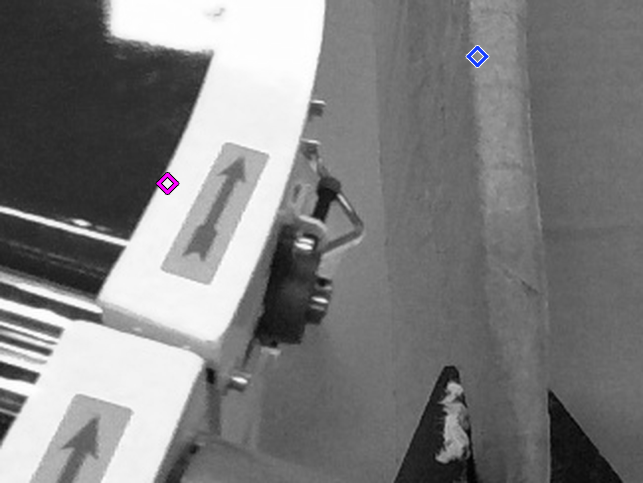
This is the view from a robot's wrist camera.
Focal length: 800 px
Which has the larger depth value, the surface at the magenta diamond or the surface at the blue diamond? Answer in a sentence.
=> Of the surface at the magenta diamond and the surface at the blue diamond, the more distant from the viewpoint is the surface at the magenta diamond.
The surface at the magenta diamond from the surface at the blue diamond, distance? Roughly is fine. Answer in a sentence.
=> A string stretched from the surface at the magenta diamond to the surface at the blue diamond would measure 373 millimeters.
